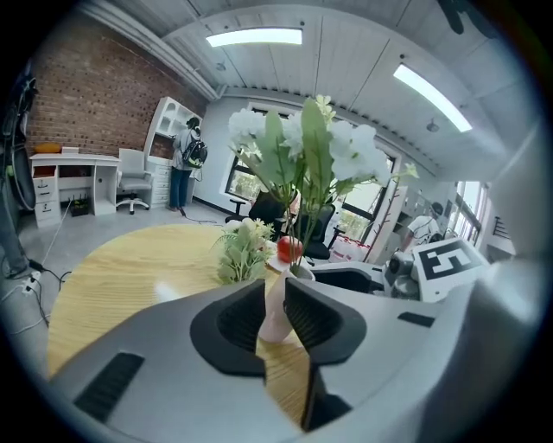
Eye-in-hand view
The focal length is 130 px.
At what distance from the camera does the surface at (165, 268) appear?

Approx. 204 millimeters.

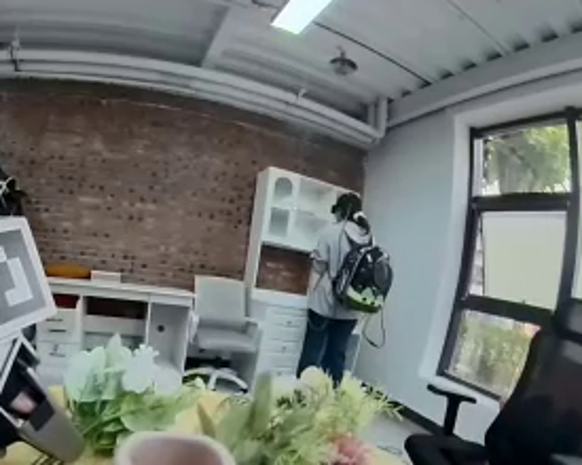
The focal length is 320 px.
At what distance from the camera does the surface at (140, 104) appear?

Approx. 2696 millimeters.

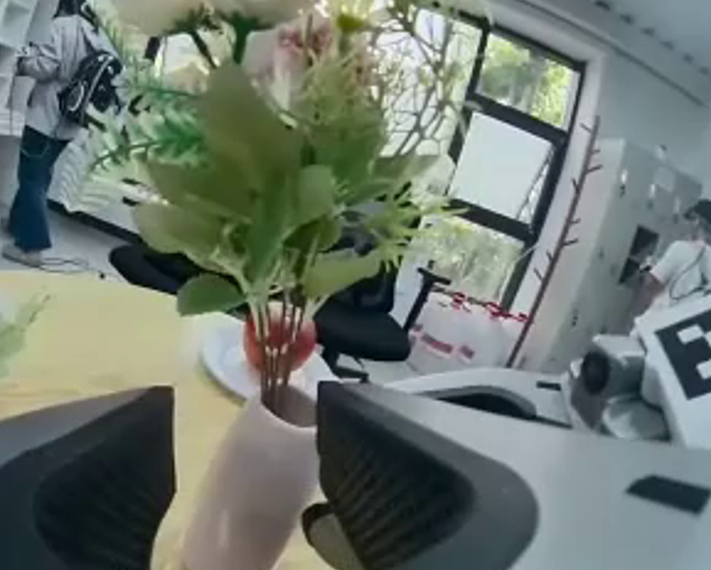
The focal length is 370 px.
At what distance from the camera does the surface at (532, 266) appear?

Approx. 3098 millimeters.

